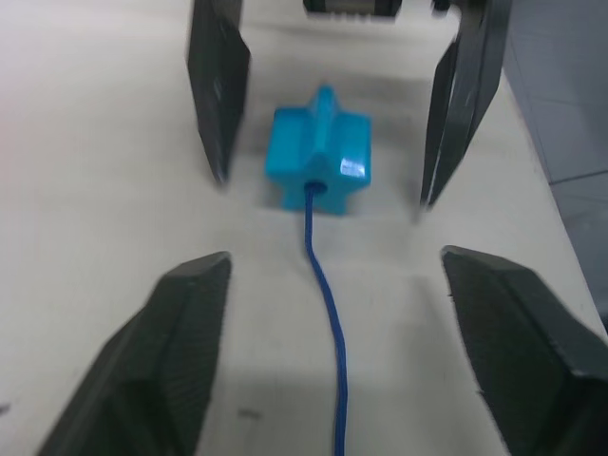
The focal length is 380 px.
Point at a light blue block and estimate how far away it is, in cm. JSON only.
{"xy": [319, 142], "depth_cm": 12.0}
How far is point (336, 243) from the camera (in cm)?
13.4
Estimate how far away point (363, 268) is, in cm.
12.8
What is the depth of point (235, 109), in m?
0.141
